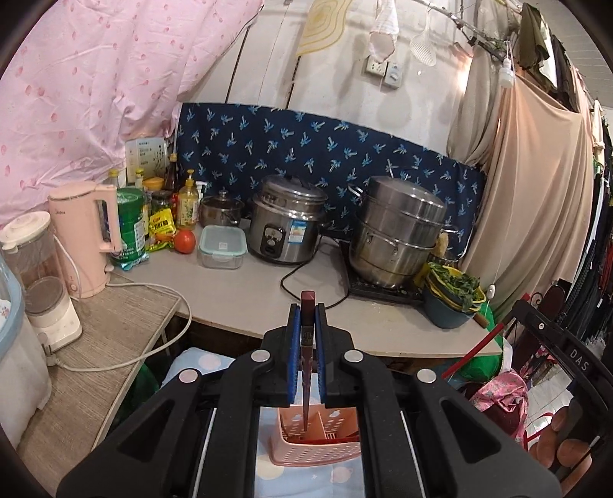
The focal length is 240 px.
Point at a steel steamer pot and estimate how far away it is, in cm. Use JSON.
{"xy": [398, 233], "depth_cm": 63.2}
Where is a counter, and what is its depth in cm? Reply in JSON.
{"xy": [249, 291], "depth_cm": 62.1}
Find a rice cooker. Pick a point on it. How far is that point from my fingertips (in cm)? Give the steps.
Where the fingertips would meet: pixel (306, 309), depth ≈ 13.1 cm
Rice cooker: pixel (285, 230), depth ≈ 71.1 cm
Ahead = object depth - fingertip depth = 71.1 - 13.1 = 58.0 cm
Right of the fingertips ≈ -6.5 cm
Down from the fingertips ≈ -9.1 cm
Distance = √(ahead² + right² + down²) = √(58.0² + (-6.5)² + (-9.1)²) = 59.1 cm
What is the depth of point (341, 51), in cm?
78.0
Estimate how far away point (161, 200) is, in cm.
69.4
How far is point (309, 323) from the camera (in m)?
0.121
